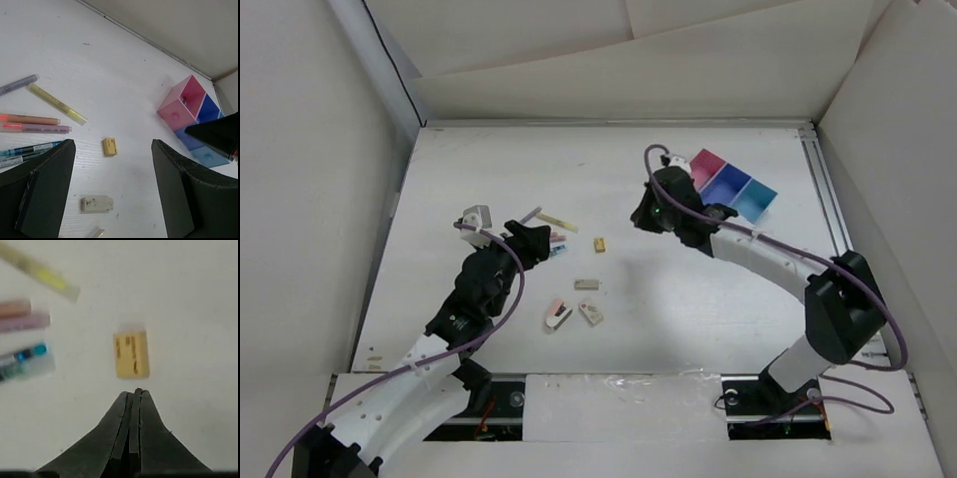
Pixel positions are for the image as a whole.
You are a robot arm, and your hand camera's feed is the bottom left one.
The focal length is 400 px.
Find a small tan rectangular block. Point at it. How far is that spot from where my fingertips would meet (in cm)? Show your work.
Where the fingertips would meet: pixel (136, 399), depth ≈ 14.9 cm
Small tan rectangular block: pixel (131, 353), depth ≈ 28.2 cm
Ahead = object depth − fingertip depth = 28.2 − 14.9 = 13.3 cm
Right of the fingertips ≈ -0.8 cm
Down from the fingertips ≈ -1.5 cm
Total distance = √(ahead² + right² + down²) = √(13.3² + (-0.8)² + (-1.5)²) = 13.4 cm
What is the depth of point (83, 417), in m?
0.321
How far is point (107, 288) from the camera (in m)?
0.302
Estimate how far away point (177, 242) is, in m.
0.274
